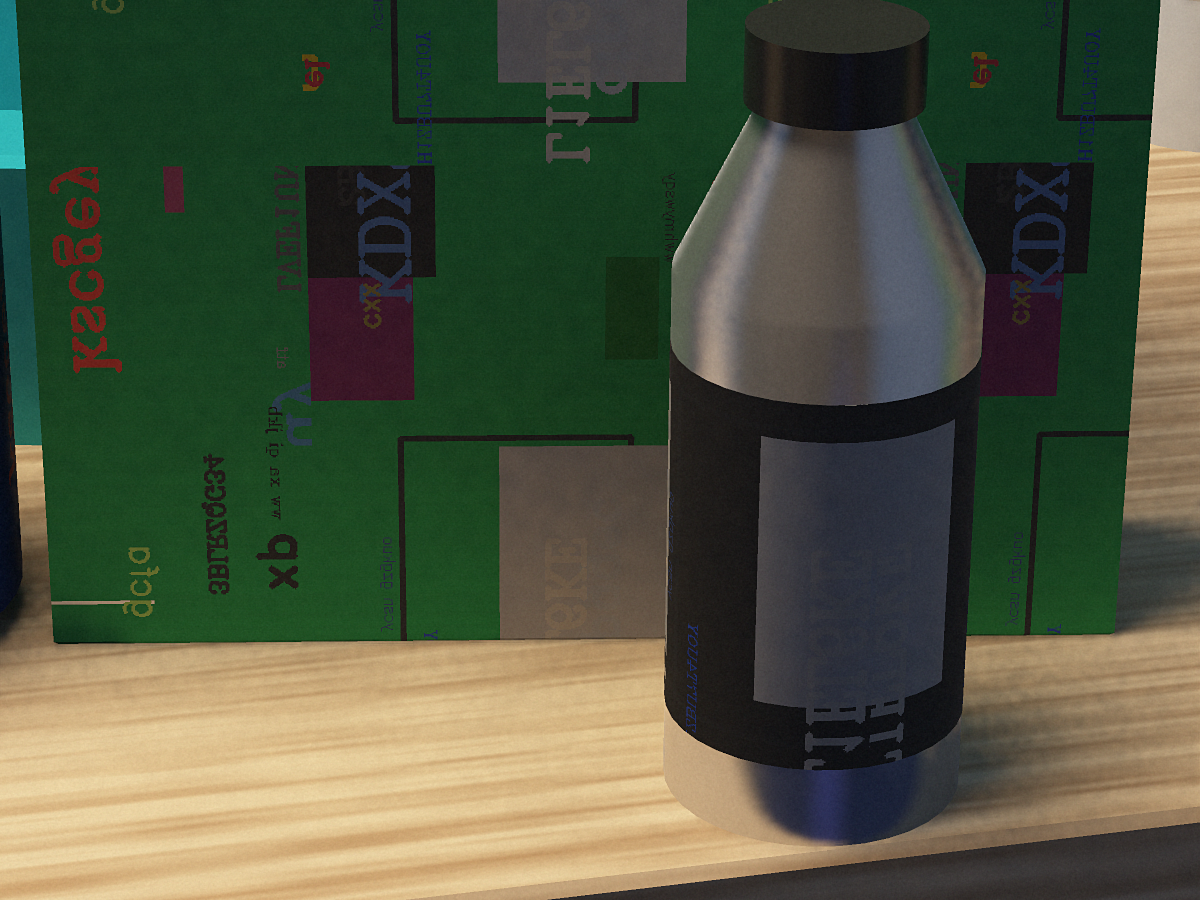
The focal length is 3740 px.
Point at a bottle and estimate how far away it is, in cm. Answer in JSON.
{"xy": [822, 446], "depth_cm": 61.0}
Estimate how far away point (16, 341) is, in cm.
77.9
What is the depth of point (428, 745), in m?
0.672
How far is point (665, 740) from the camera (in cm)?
65.8
